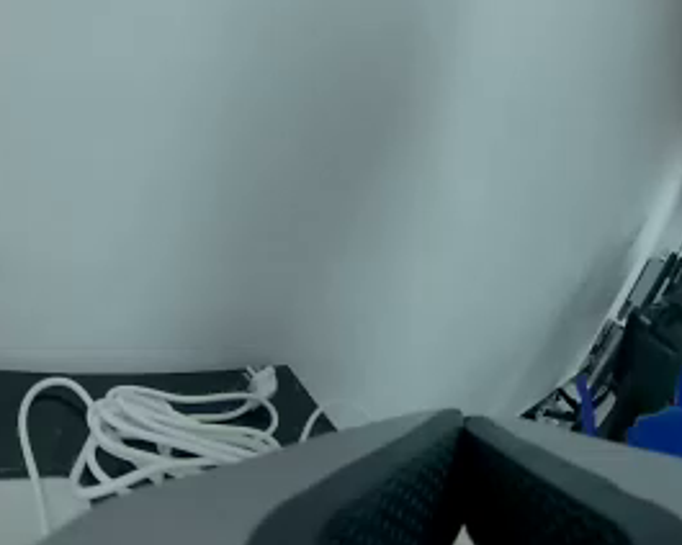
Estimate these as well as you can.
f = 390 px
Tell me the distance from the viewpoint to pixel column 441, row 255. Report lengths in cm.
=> Estimated at 101.0 centimeters.
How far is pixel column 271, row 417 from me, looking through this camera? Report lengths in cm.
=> Looks like 68.1 centimeters.
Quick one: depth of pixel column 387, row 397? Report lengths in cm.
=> Depth: 123.8 centimeters.
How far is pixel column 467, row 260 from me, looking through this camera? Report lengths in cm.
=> 111.1 centimeters, roughly.
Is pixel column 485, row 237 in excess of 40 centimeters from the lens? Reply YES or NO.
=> YES.
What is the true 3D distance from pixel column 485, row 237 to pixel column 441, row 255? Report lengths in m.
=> They're about 0.201 meters apart.
